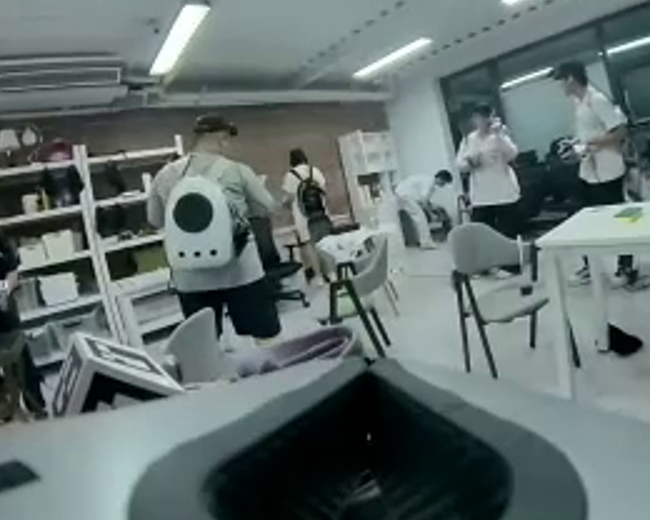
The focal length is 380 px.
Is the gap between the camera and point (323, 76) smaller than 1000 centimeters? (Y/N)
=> Y
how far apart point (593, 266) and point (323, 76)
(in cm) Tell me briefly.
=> 431 centimeters
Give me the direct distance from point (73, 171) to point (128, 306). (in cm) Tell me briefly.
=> It comes to 179 centimeters.
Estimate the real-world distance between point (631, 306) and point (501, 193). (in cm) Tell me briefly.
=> The distance is about 136 centimeters.
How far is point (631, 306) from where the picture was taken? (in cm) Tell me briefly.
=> Close to 195 centimeters.
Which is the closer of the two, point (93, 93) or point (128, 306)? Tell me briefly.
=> It looks like point (128, 306) is nearer.
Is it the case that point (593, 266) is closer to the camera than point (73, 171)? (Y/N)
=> Y
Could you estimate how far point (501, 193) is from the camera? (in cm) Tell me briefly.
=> It's about 288 centimeters away.
